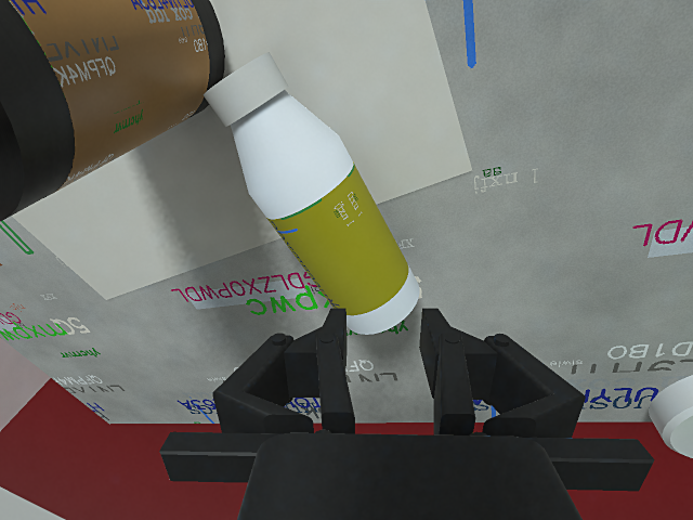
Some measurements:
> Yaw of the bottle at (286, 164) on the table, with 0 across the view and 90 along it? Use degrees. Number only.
61
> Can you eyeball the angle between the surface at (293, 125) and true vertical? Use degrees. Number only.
33
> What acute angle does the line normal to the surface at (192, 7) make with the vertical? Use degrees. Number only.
89
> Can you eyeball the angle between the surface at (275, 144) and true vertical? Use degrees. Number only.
61
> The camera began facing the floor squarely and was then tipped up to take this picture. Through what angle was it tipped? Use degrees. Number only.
38
